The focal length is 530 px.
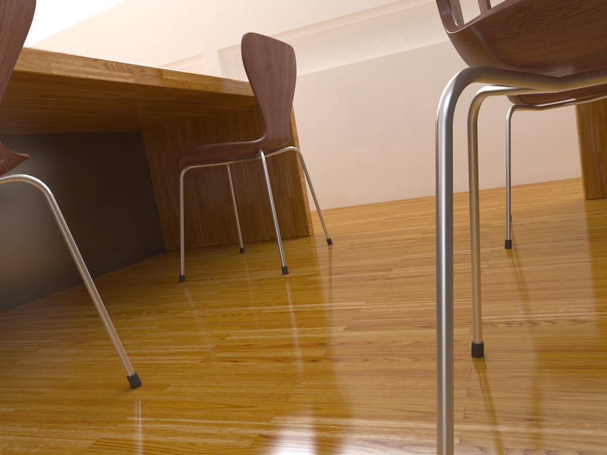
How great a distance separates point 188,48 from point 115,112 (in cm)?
178

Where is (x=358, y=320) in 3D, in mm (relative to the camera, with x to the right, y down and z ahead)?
(106, 177, 1001)

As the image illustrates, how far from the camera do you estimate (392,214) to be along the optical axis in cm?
240

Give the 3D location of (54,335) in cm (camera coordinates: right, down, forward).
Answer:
(-60, 26, 127)

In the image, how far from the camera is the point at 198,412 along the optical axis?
2.38ft

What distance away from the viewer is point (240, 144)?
1534 mm

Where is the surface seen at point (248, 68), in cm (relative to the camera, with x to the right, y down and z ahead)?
(-15, -45, 148)

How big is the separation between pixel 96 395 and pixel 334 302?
0.51 metres

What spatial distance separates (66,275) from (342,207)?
63.8 inches

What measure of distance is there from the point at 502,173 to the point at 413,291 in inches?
72.9

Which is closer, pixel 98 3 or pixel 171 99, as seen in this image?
pixel 171 99

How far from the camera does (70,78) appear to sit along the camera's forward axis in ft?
3.53

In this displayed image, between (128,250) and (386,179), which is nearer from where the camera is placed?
(128,250)

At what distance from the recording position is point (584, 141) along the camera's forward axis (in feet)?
6.18

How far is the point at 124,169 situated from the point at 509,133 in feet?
5.13

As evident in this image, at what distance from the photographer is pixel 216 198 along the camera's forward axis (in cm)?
229

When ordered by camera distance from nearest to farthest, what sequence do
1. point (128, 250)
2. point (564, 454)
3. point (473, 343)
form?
point (564, 454) < point (473, 343) < point (128, 250)

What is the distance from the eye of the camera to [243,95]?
1.75m

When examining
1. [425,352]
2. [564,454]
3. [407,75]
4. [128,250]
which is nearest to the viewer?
[564,454]

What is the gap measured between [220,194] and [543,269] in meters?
1.46

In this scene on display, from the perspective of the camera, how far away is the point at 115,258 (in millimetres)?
2139

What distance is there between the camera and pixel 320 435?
611 mm

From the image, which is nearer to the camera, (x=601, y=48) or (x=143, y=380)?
(x=601, y=48)
